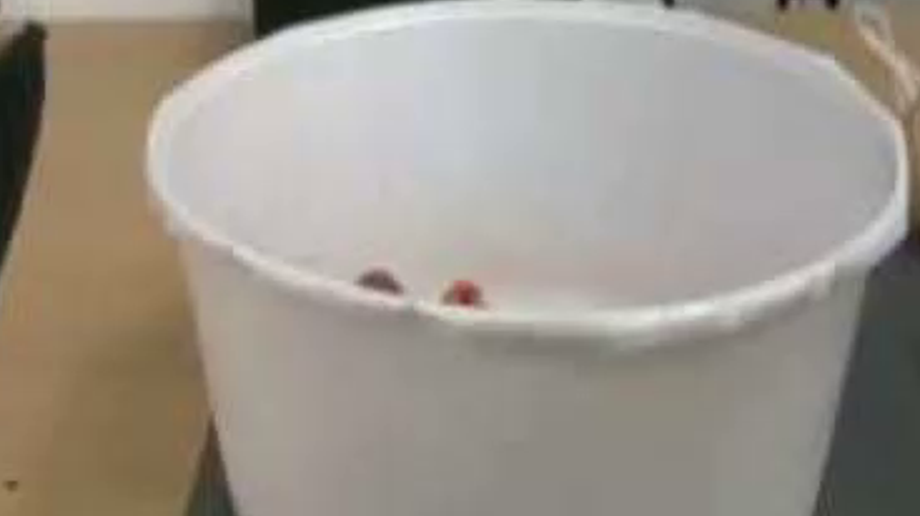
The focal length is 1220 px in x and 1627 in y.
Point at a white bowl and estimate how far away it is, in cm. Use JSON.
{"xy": [552, 484], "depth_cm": 28.9}
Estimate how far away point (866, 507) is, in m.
0.379
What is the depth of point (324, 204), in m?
0.451
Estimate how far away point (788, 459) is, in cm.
31.7
